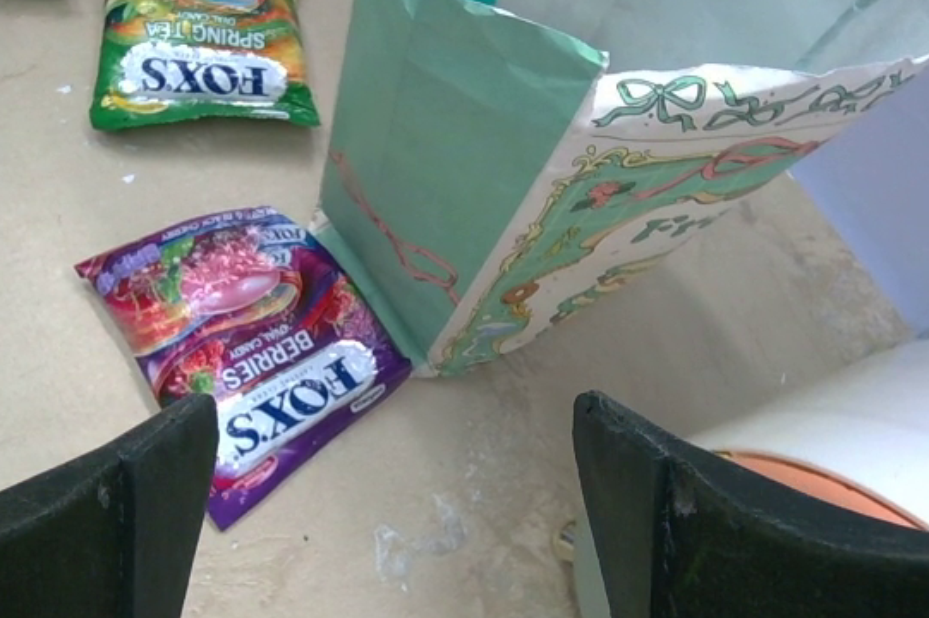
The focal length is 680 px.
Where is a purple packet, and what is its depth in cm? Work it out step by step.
Position in the image: (234, 308)
Opposite edges: (190, 222), (316, 451)
Size in pixels = √((316 - 190)² + (451 - 222)²) = 261 px
Actual size ≈ 14.3 cm
Distance from the camera = focal length × actual size / size in pixels = 680 × 14.3 / 261 = 37.3 cm
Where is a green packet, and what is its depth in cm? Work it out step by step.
Position in the image: (203, 31)
Opposite edges: (105, 22), (297, 22)
Size in pixels = 297 - 105 = 192 px
Actual size ≈ 11.9 cm
Distance from the camera = focal length × actual size / size in pixels = 680 × 11.9 / 192 = 42.1 cm
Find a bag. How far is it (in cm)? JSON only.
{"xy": [516, 169], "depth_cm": 21.6}
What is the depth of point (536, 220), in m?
0.242
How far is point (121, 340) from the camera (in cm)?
37.2
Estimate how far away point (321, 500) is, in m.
0.373
